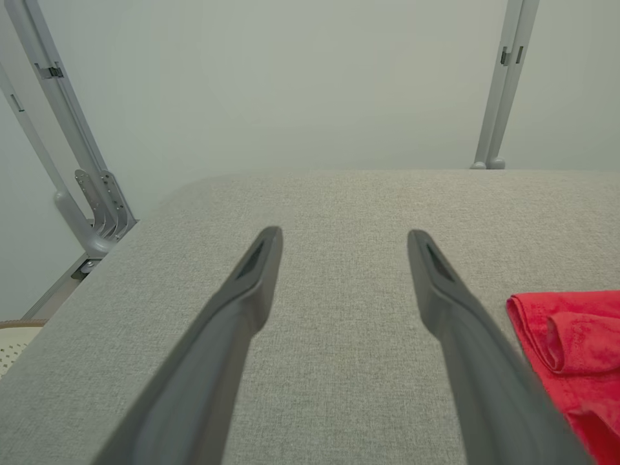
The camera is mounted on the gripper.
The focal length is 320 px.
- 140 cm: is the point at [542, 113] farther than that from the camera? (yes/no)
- No
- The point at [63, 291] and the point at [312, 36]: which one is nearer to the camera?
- The point at [312, 36] is closer to the camera.
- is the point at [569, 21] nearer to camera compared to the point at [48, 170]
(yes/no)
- Yes
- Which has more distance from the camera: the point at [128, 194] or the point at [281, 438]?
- The point at [128, 194] is farther.
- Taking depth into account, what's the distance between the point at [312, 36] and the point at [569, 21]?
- About 52.3 cm apart.
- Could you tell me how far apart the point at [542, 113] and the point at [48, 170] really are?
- They're about 111.6 cm apart.
